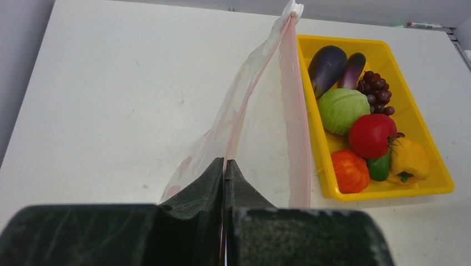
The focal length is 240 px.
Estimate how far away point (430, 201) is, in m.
0.487
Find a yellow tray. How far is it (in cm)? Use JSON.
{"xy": [416, 134], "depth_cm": 49.7}
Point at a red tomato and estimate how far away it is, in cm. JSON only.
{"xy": [373, 130], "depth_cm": 39.8}
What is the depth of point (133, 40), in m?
0.536
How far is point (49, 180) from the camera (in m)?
0.390
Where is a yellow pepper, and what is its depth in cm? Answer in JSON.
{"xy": [409, 156], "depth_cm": 44.3}
